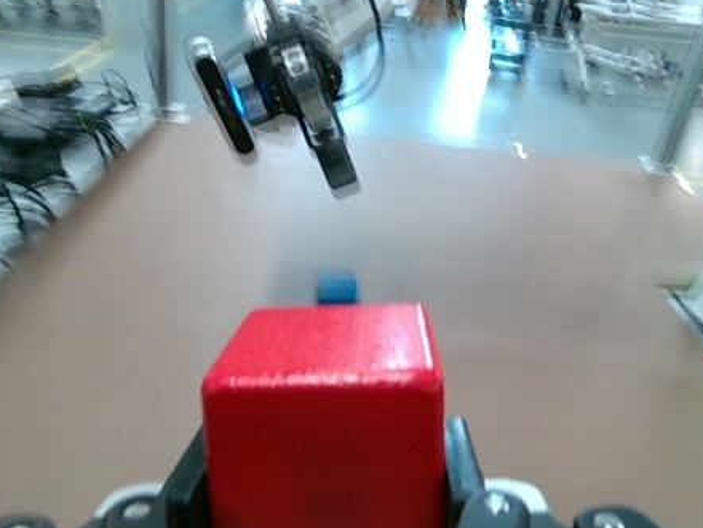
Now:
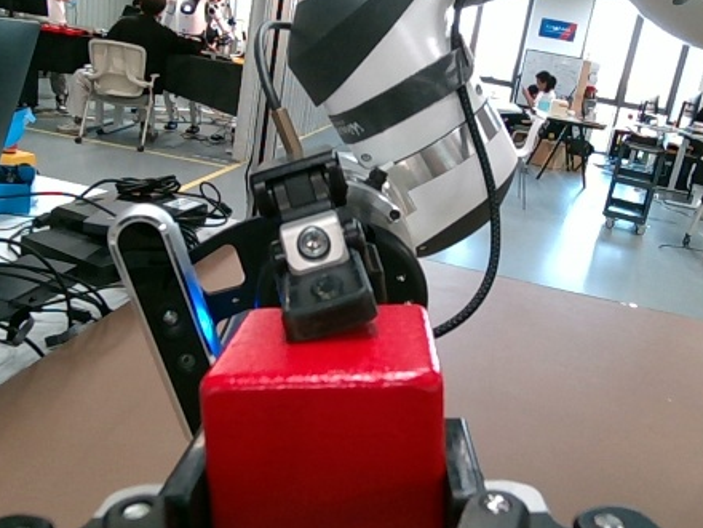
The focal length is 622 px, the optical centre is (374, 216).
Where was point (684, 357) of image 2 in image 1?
[563, 192]
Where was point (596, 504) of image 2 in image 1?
[502, 313]
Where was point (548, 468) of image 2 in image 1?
[464, 292]
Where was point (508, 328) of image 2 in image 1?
[418, 186]
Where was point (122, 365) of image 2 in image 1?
[87, 263]
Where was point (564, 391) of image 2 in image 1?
[470, 232]
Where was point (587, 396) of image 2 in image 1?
[488, 233]
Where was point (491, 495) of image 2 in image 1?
on the gripper
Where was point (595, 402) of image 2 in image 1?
[495, 237]
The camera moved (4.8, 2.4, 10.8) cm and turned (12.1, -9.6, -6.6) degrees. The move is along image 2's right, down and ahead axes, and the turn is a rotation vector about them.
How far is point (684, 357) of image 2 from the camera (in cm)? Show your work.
In image 1: (563, 192)
Lens distortion: small
Without the rotation = (563, 192) rotated by (-12.1, 9.6, 6.6) degrees = (683, 358)
Shift in x = 683 − 684 = -1 px, too small to triangulate
Estimated depth ≈ 107.5 cm
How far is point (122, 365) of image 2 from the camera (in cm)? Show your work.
In image 1: (87, 263)
Lens distortion: small
Without the rotation = (87, 263) rotated by (-12.1, 9.6, 6.6) degrees = (188, 365)
Shift in x = 188 − 122 = 66 px
Pixels from centre = 188 − 374 = -186 px
Depth = (focal length × move right − pixels from centre × move ahead) / shift = (622 × 4.8 − (-186) × 10.8) / 66 = (2985.6 − (-2008.8)) / 66 = 4994.4 / 66 = 75.7 cm
